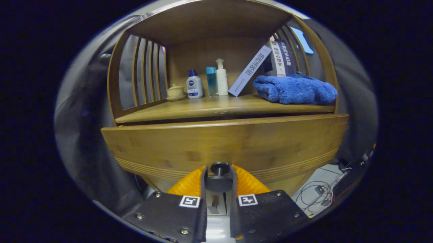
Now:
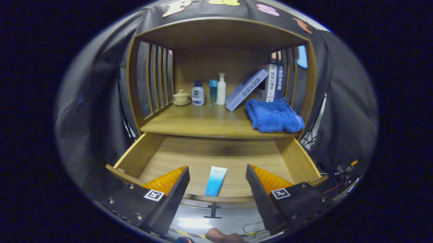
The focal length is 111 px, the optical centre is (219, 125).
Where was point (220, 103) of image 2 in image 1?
[221, 93]
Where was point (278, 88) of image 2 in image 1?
[288, 64]
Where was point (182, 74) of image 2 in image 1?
[177, 69]
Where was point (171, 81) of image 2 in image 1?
[165, 78]
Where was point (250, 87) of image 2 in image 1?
[254, 64]
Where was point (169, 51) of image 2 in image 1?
[162, 47]
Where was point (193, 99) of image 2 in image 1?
[189, 91]
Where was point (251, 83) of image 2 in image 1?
[254, 60]
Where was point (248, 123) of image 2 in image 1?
[262, 100]
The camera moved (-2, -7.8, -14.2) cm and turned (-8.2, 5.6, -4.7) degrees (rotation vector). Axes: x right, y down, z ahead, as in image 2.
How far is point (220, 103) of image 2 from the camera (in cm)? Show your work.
Same point in image 1: (221, 93)
Lens distortion: too large to triangulate
Depth by eye ~ 54.7 cm
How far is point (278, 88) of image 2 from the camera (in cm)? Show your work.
Same point in image 1: (288, 64)
Lens distortion: too large to triangulate
Depth by eye ~ 39.1 cm
